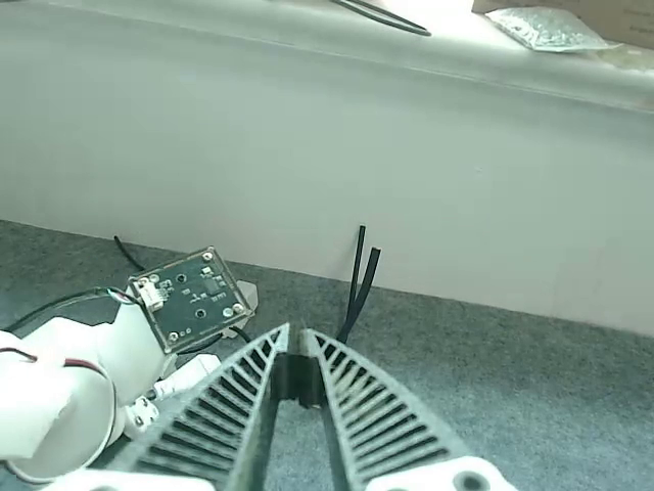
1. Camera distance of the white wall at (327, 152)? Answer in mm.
It's 401 millimetres away.
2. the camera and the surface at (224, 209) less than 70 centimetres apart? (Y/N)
Y.
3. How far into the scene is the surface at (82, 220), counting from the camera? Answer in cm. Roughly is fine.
It's roughly 49 centimetres from the lens.
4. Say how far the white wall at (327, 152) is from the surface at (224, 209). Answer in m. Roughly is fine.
Around 0.13 metres.
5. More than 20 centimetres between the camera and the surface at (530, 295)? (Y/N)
Y.
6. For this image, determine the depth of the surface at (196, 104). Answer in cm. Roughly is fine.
Close to 39 centimetres.
